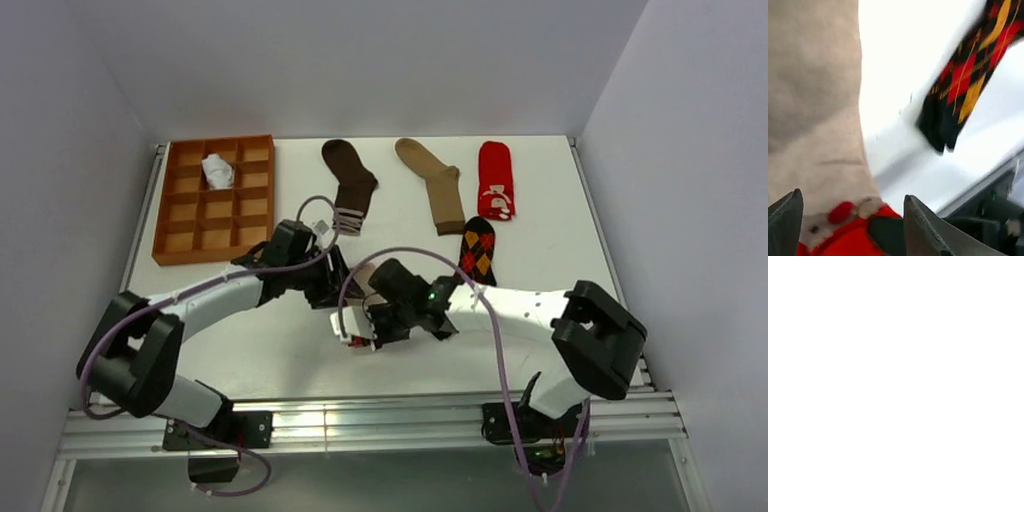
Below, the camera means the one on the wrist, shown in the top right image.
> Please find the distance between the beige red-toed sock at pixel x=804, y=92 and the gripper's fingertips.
3.0 inches
